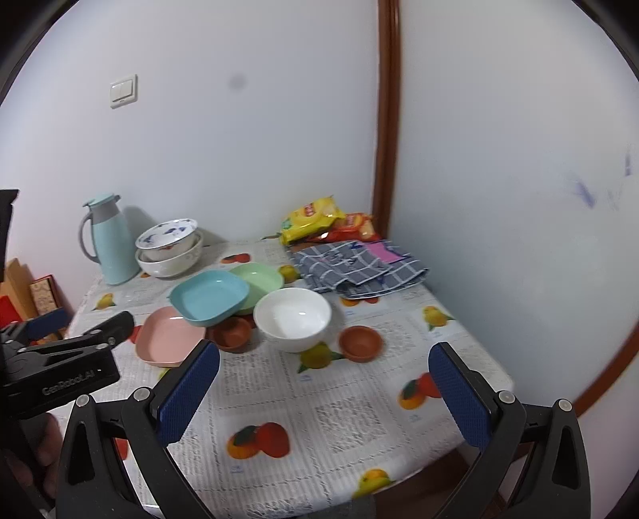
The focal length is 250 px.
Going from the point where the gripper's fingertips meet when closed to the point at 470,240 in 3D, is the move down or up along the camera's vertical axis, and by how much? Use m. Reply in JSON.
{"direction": "up", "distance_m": 0.112}

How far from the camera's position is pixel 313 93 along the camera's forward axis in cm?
58.8

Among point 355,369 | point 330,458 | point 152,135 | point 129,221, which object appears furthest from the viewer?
point 129,221

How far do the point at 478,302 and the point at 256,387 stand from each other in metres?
0.524

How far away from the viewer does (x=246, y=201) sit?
2.272ft

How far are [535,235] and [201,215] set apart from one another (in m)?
0.844

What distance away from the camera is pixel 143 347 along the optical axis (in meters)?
0.339

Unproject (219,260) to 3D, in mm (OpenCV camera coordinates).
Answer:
(-284, -31, 617)

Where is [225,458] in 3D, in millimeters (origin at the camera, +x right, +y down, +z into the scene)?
(-126, 236, 226)

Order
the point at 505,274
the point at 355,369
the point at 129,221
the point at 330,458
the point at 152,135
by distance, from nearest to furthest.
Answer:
the point at 330,458, the point at 355,369, the point at 505,274, the point at 152,135, the point at 129,221

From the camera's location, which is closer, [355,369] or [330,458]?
[330,458]

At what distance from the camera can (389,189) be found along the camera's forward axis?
792mm

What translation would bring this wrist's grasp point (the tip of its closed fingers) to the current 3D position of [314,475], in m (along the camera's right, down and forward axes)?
(-0.014, 0.208, 0.092)

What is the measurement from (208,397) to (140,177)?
62.1 cm

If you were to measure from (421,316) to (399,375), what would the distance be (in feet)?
0.485

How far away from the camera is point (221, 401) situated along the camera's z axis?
0.978 feet

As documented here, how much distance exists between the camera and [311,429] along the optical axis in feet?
0.910

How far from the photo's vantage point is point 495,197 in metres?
0.417

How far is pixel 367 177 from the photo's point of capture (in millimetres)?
799

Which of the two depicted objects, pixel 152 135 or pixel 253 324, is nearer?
pixel 253 324

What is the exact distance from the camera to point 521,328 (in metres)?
0.393

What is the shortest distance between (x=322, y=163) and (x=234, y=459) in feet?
2.510

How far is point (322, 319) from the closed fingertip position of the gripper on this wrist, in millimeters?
272

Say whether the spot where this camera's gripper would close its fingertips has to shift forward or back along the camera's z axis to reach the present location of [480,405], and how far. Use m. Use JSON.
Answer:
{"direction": "back", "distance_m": 0.067}

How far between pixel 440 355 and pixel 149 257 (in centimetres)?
64.0

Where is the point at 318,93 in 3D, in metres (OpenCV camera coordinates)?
(-0.019, -0.532, 0.593)

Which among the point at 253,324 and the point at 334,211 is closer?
the point at 253,324
